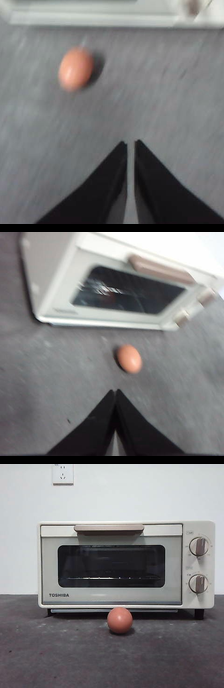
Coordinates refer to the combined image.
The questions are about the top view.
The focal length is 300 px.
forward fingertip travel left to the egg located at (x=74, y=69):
259 mm
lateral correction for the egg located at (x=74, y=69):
Left
